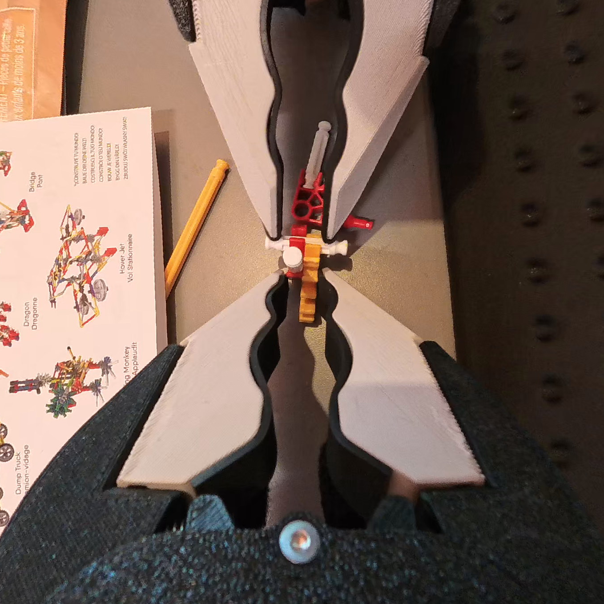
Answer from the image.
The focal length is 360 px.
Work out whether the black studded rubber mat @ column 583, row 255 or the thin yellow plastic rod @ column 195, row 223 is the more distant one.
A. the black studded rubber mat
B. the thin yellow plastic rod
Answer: B
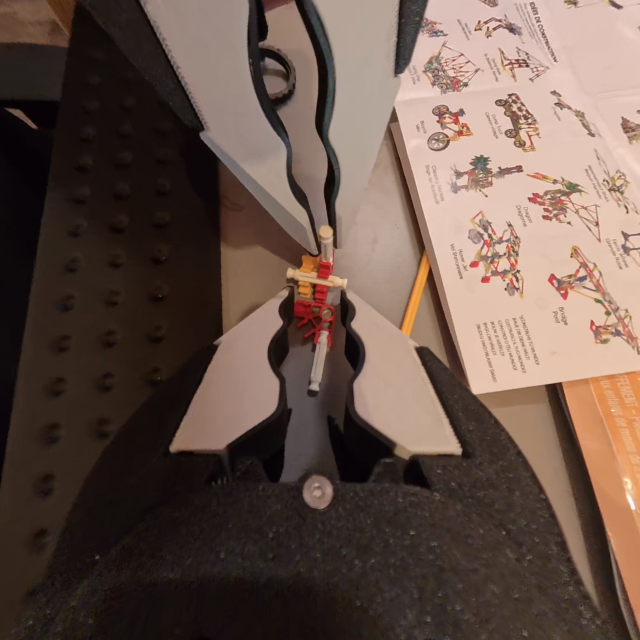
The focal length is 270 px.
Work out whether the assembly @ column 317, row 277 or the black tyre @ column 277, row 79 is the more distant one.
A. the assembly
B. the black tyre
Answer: B
